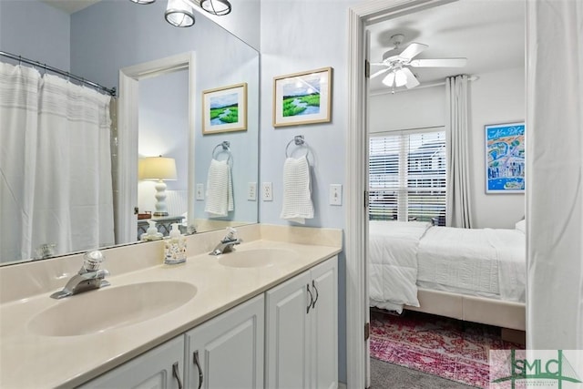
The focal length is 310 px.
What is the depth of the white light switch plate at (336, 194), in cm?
173.4
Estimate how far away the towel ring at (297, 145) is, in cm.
183.3
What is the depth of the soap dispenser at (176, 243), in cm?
134.1
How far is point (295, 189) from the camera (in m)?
1.780
